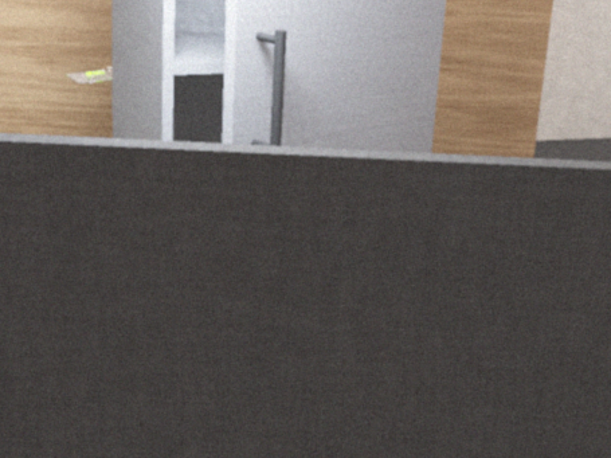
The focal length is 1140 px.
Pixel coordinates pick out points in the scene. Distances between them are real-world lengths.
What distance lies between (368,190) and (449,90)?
1.074 m

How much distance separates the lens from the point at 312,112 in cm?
116.8

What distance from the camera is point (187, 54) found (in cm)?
123.4

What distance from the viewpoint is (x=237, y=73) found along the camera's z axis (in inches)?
42.59

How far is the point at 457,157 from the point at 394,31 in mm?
484

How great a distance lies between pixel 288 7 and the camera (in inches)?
43.54

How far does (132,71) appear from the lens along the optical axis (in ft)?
4.185

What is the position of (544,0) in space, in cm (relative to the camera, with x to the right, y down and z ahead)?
(36.8, -35.1, 176.2)

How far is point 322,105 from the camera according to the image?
3.861 ft

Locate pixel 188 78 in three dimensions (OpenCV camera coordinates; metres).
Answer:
(-0.141, -0.181, 1.391)

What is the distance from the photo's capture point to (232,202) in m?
0.762

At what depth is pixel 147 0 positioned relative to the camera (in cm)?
120.4

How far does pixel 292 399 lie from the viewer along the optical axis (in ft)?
2.657

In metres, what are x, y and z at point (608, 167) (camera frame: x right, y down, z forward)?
(0.205, -0.042, 0.769)
